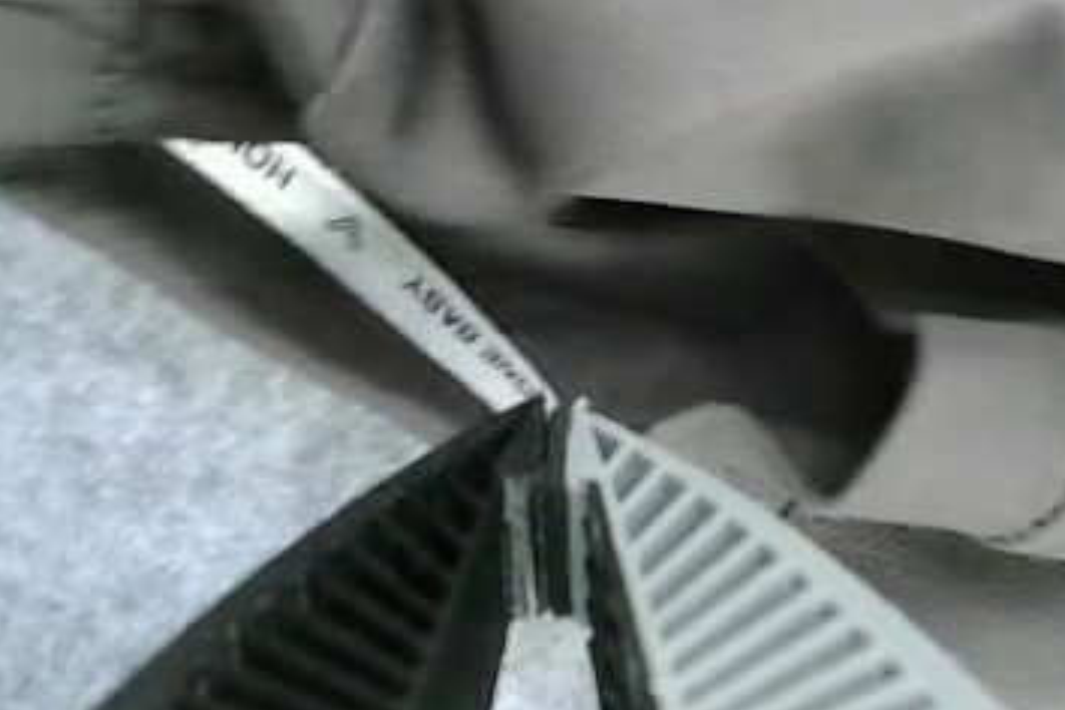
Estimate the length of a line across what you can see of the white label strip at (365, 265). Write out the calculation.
Real size ≈ 1.1 cm
Opposite edges: (345, 291), (396, 227)
Apparent size = √((396 − 345)² + (291 − 227)²) = 82 px
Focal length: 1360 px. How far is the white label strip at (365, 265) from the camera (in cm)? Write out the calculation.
Distance = focal length × real size ÷ apparent size = 1360 × 1.1 ÷ 82 = 18.2 cm
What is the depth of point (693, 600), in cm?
10.1
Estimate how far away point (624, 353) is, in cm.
17.0
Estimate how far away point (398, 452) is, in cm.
18.2
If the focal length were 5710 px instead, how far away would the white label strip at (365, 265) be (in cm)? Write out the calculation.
Distance = focal length × real size ÷ apparent size = 5710 × 1.1 ÷ 82 = 76.6 cm
